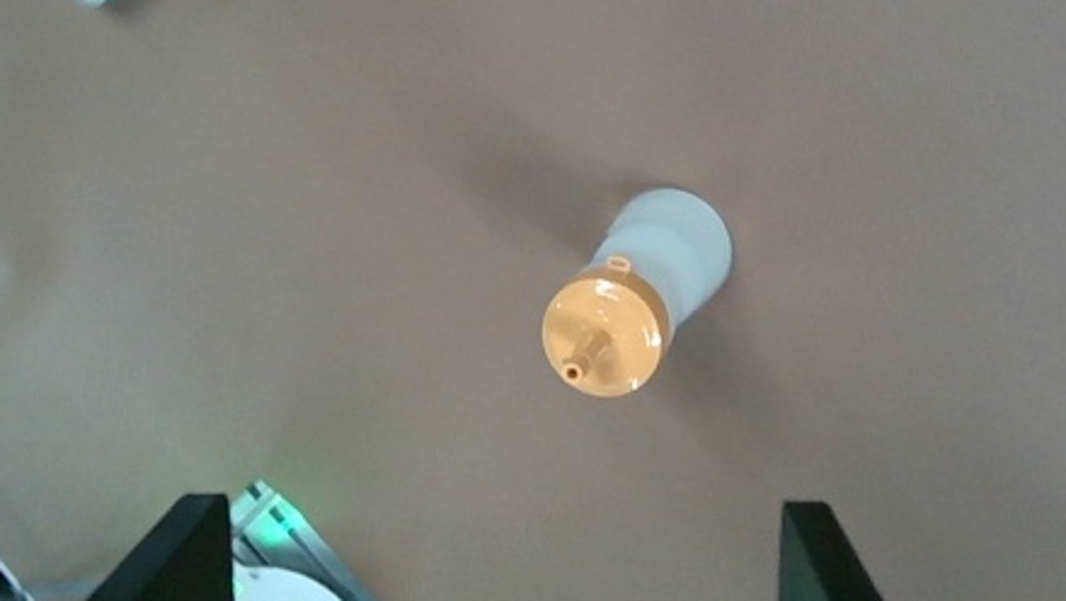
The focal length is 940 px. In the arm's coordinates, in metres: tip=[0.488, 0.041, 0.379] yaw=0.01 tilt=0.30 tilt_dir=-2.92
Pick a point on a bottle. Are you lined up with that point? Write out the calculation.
Bottle: at (633, 311)
Going straight down, the gripper lands at: (747, 167)
Error right in the picture ≈ -0.030 m
Error up in the picture ≈ -0.038 m
Picture right, in the arm's axes = (cos(yaw), sin(yaw)) = (cos(0.01), sin(0.01)) = (1.000, 0.010)
Picture up, in the arm's axes = (-sin(yaw), cos(yaw)) = (-0.010, 1.000)
Move = error right × picture right + error up × picture up = -0.030 × (1.000, 0.010) + (-0.038) × (-0.010, 1.000) = (-0.030, -0.038) m
Target = tip + move = (0.488, 0.041) + (-0.030, -0.038) = (0.458, 0.003) m
Distance to move = √((-0.030)² + (-0.038)²) = 0.048 m
Lined up (within 0.02 m)? 0.048 ≥ 0.02, so no
